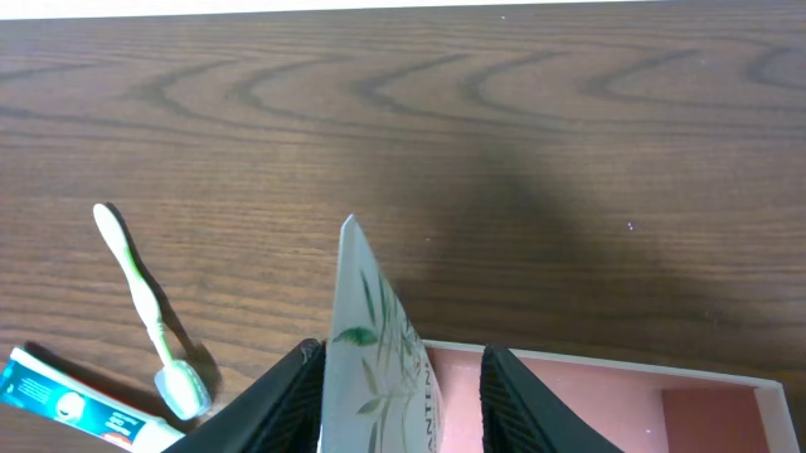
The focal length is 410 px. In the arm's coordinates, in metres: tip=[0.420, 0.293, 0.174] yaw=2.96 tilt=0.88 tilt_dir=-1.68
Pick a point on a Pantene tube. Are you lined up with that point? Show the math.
Pantene tube: at (40, 390)
Going straight down, the gripper lands at: (404, 381)
Offset right in the picture ≈ -0.245 m
Offset up in the picture ≈ 0.003 m
Picture right, in the arm's axes = (cos(yaw), sin(yaw)) = (cos(2.96), sin(2.96)) = (-0.984, 0.181)
Picture up, in the arm's axes = (-sin(yaw), cos(yaw)) = (-0.181, -0.984)
Move = offset right * picture right + offset up * picture up = -0.245 * (-0.984, 0.181) + 0.003 * (-0.181, -0.984) = (0.241, -0.047) m
New position = tip + move = (0.420, 0.293) + (0.241, -0.047) = (0.661, 0.246) m
Length of the move = sqrt(0.241^2 + (-0.047)^2) = 0.246 m
Lined up (within 0.02 m)? 0.246 >= 0.02, so no
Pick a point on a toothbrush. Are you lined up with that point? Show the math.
Toothbrush: at (183, 391)
Going straight down, the gripper lands at: (404, 381)
Offset right in the picture ≈ -0.145 m
Offset up in the picture ≈ 0.003 m
Picture right, in the arm's axes = (cos(yaw), sin(yaw)) = (cos(2.96), sin(2.96)) = (-0.984, 0.181)
Picture up, in the arm's axes = (-sin(yaw), cos(yaw)) = (-0.181, -0.984)
Move = offset right * picture right + offset up * picture up = -0.145 * (-0.984, 0.181) + 0.003 * (-0.181, -0.984) = (0.142, -0.029) m
New position = tip + move = (0.420, 0.293) + (0.142, -0.029) = (0.562, 0.264) m
Length of the move = sqrt(0.142^2 + (-0.029)^2) = 0.145 m
Lined up (within 0.02 m)? 0.145 >= 0.02, so no
